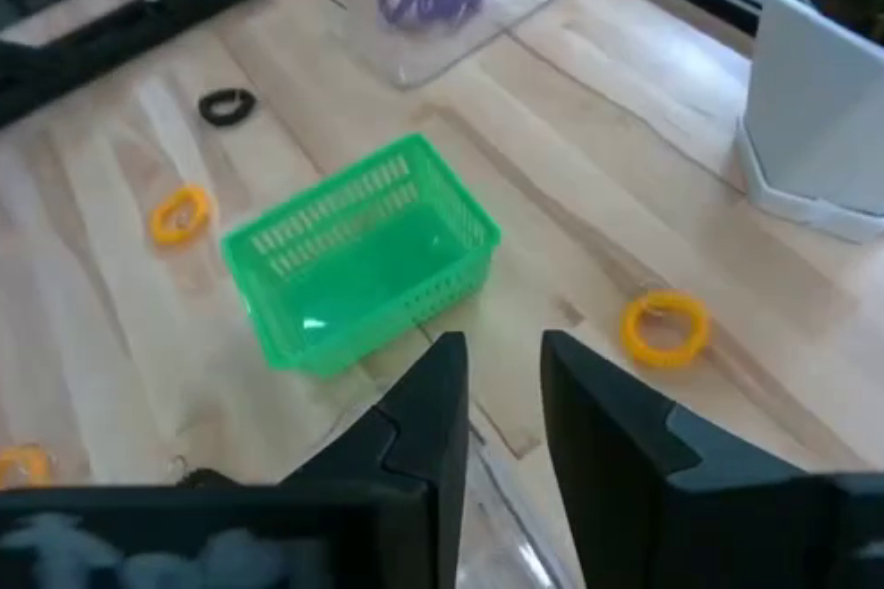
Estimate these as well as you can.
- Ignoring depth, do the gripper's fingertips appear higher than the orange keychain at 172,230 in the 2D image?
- No.
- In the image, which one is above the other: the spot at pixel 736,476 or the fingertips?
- In the image, the fingertips are above the spot at pixel 736,476.
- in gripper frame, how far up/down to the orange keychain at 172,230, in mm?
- It's 83 mm down.
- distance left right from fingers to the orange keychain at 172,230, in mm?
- 240 mm left or so.
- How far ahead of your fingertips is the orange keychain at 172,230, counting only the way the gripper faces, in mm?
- 346 mm more.
